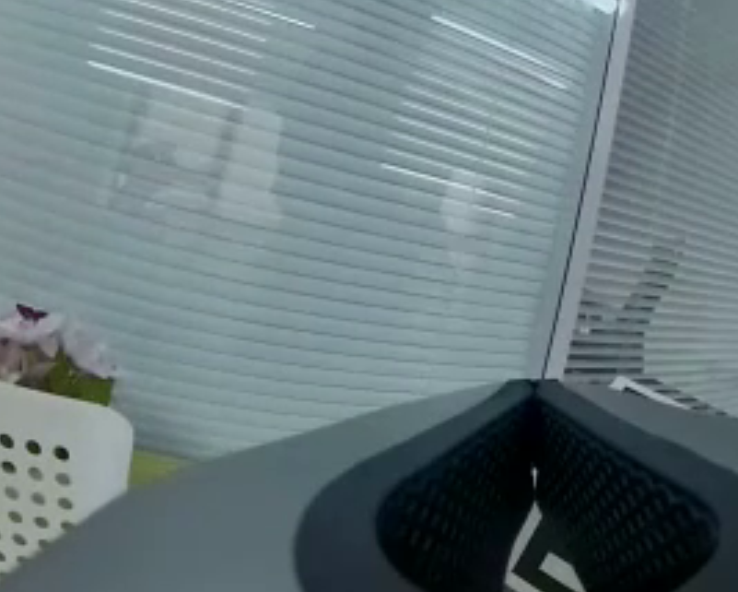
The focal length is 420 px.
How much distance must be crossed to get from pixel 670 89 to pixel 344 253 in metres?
0.588

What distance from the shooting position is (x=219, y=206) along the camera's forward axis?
0.509 metres

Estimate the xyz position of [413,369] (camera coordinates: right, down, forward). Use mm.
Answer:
(56, 99, 584)

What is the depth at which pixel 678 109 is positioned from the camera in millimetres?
517

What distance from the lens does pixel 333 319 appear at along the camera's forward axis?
1.827 feet

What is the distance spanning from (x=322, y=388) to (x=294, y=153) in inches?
11.59

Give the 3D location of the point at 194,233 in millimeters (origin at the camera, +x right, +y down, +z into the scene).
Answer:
(-206, -65, 514)

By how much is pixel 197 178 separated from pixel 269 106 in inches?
4.64

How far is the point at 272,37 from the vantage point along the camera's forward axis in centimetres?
46.1

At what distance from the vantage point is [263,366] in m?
0.563

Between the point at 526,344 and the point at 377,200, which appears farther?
the point at 526,344

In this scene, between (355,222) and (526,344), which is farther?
(526,344)

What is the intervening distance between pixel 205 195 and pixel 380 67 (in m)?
0.258

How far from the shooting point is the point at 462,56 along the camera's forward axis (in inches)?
18.91

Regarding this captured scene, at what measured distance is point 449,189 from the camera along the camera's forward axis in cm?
52.6

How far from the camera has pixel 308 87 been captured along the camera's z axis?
48.0 cm

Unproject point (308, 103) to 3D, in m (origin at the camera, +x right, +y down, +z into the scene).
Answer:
(-0.083, -0.223, 0.486)

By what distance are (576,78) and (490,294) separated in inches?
13.58

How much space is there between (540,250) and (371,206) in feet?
0.803

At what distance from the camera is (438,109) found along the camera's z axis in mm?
497
